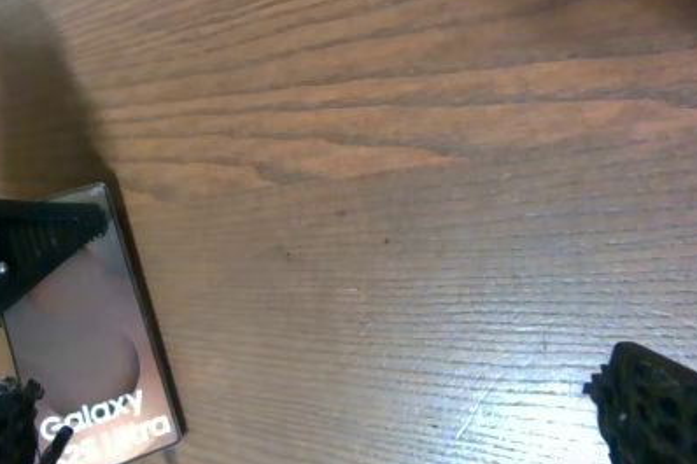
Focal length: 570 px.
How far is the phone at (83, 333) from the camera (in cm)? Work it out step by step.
True size ≈ 8.8 cm
Edge pixels: (13, 354), (151, 315)
Size in the image = √((151 − 13)² + (354 − 315)²) = 143 px
Distance from the camera = focal length × true size ÷ size in the image = 570 × 8.8 ÷ 143 = 35.1 cm
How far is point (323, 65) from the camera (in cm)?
26.3
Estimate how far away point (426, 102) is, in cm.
23.5
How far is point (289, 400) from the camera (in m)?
0.28
